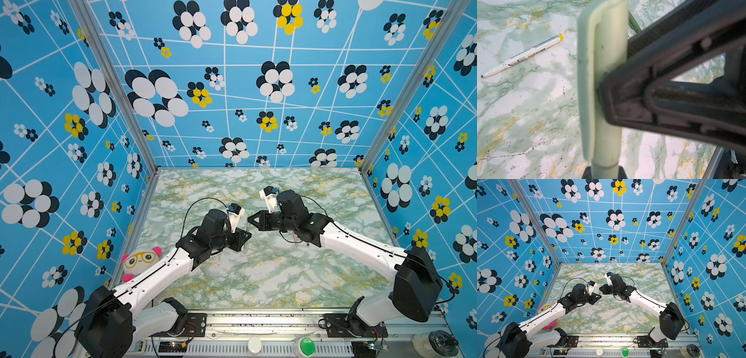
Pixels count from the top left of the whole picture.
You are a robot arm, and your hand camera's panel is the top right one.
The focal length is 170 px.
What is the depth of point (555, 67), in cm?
27.0
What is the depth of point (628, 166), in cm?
27.0
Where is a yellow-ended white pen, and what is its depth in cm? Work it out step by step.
Pixel: (520, 57)
Edge pixels: (481, 77), (563, 36)
Size in pixels = sqrt((563 - 481)^2 + (77 - 36)^2) = 92 px
Physical size ≈ 13.0 cm
Distance = focal length * physical size / size in pixels = 170 * 13.0 / 92 = 24.0 cm
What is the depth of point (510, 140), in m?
0.21
